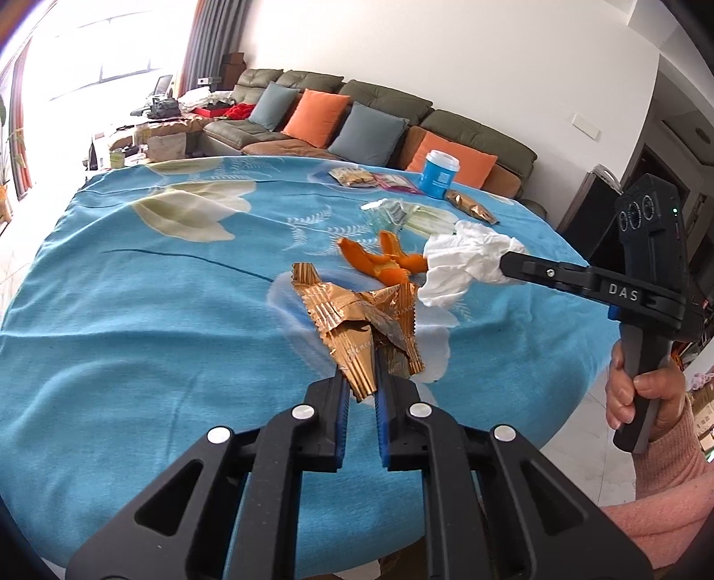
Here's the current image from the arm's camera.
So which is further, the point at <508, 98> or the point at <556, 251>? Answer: The point at <508, 98> sits farther back.
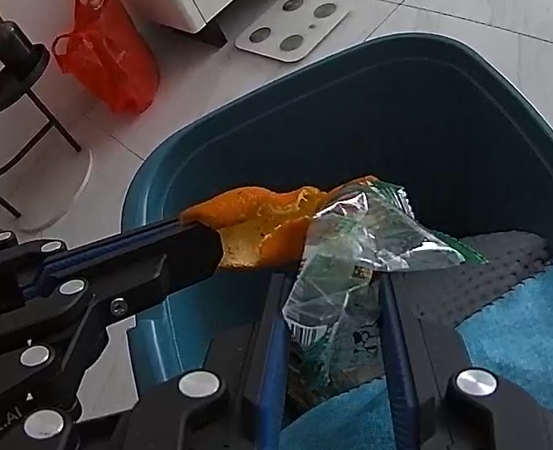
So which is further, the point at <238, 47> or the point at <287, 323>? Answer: The point at <238, 47> sits farther back.
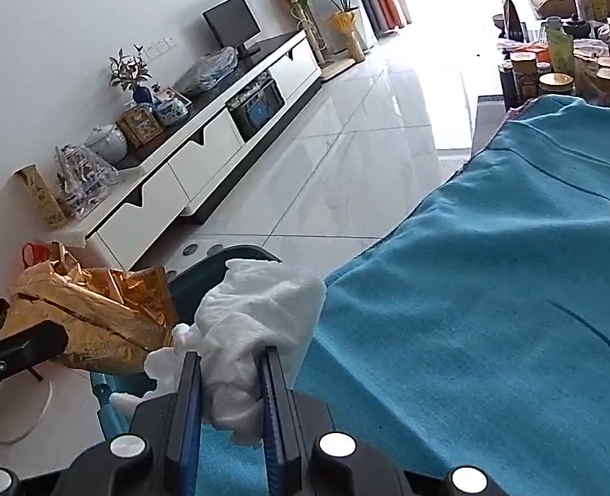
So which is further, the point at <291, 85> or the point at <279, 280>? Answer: The point at <291, 85> sits farther back.
